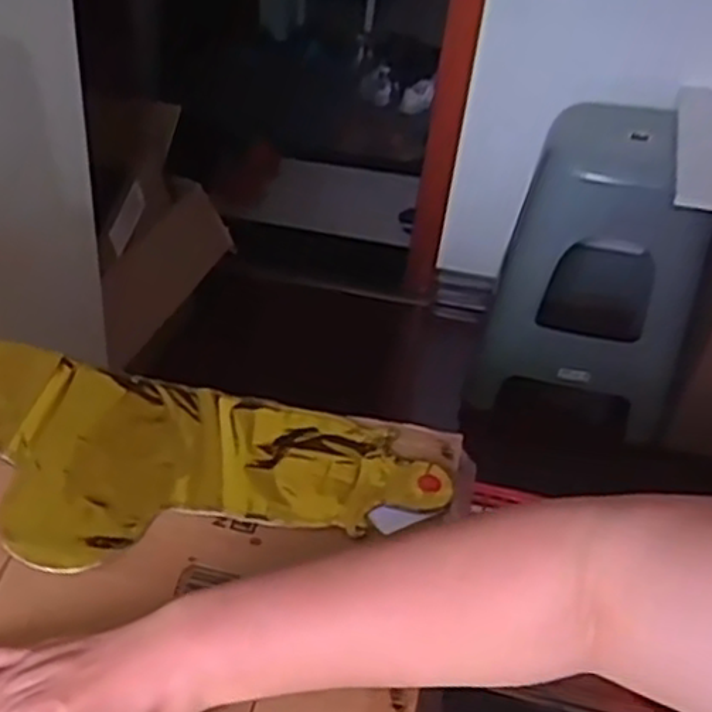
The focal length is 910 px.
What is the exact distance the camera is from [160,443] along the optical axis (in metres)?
0.61

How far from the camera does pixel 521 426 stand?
2258 mm

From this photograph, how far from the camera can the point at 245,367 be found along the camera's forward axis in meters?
2.10

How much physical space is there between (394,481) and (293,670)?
0.22 meters

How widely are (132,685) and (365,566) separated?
120mm

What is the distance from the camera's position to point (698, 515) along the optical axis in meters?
0.39

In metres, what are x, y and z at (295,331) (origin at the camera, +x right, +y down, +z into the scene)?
(-0.151, -0.042, 2.151)

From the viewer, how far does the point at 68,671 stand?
1.297ft

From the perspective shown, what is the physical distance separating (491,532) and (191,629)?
0.14 m

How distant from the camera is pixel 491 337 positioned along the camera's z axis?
217.5cm

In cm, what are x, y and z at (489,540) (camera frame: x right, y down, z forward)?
(5.7, 8.5, 41.5)

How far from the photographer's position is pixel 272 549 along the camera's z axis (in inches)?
21.68

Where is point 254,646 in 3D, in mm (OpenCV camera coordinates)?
(-46, 132, 395)

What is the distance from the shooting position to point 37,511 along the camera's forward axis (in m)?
0.54

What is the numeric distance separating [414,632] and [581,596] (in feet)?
0.23

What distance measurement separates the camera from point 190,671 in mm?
392
